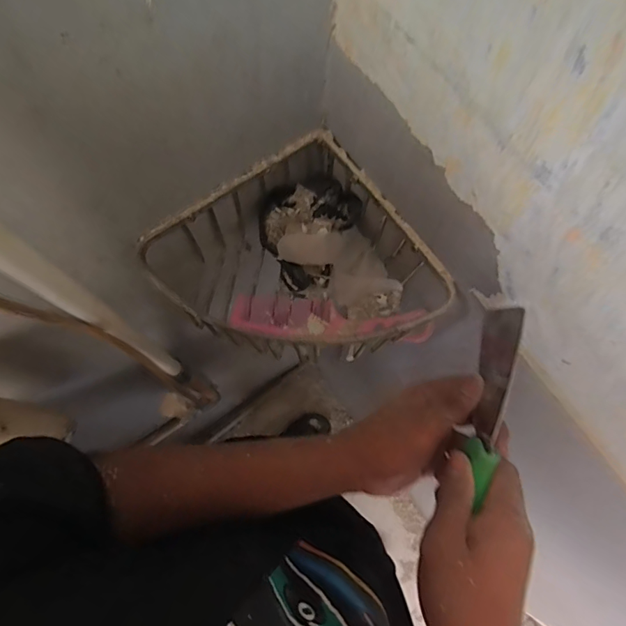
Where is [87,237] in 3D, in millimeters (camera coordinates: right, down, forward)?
(-172, -58, 339)

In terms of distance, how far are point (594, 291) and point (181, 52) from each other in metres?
0.27

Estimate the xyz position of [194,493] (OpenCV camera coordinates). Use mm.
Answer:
(-93, 141, 347)

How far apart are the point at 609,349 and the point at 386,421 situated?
6.15 inches

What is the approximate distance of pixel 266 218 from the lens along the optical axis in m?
0.45

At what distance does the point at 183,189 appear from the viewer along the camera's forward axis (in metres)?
0.37

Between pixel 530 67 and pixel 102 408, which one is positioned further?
pixel 102 408

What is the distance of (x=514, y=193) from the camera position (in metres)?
0.25

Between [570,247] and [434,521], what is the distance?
191 mm

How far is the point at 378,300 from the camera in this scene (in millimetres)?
443

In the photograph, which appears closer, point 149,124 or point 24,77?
point 24,77

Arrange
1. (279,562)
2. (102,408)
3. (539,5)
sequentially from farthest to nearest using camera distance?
(102,408)
(279,562)
(539,5)

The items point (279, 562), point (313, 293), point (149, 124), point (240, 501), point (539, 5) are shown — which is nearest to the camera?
point (539, 5)

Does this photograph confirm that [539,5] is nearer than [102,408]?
Yes

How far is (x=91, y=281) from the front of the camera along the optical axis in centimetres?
38.7

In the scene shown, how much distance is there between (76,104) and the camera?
0.814ft

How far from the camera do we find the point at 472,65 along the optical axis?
0.747ft

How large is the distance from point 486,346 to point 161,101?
0.29 meters

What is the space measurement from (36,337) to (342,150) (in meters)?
0.33

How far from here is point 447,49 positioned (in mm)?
235

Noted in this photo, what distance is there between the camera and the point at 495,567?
0.28 meters

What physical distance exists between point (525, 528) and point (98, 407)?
55.3 centimetres

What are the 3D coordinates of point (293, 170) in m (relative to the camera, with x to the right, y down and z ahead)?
(-0.019, -0.140, 0.437)
